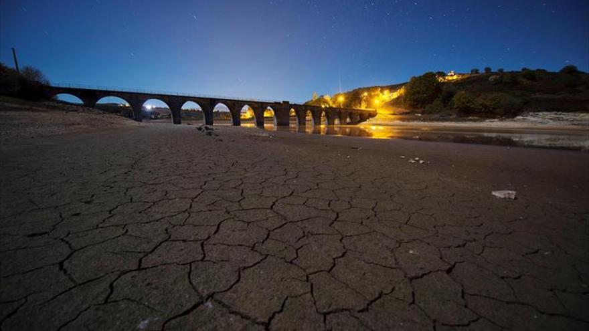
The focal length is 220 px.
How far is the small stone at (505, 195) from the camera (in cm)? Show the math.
Endpoints: (491, 193), (516, 195)
Real span ~ 36.6 cm
Span in the image = sqrt((516 - 491)**2 + (195 - 193)**2) = 25 px
Depth = focal length * real span / span in the image = 220 * 36.6 / 25 = 322.1 cm
